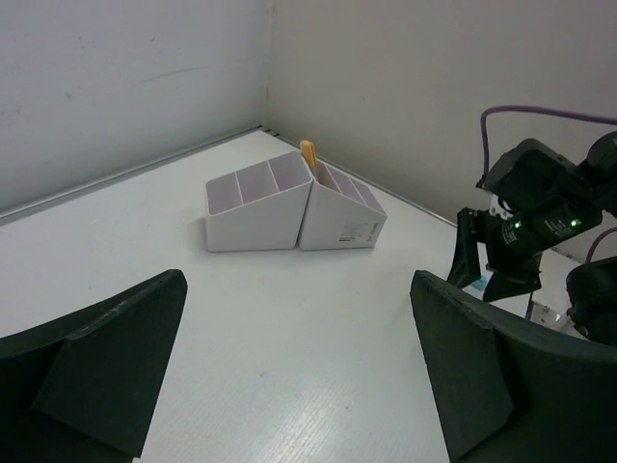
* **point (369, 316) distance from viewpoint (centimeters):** 54
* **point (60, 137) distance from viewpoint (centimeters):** 61
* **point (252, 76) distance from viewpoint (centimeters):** 92
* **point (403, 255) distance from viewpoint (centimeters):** 67
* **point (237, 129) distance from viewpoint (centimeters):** 97
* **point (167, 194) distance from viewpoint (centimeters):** 67
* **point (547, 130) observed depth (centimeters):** 69
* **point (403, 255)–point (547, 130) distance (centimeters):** 36
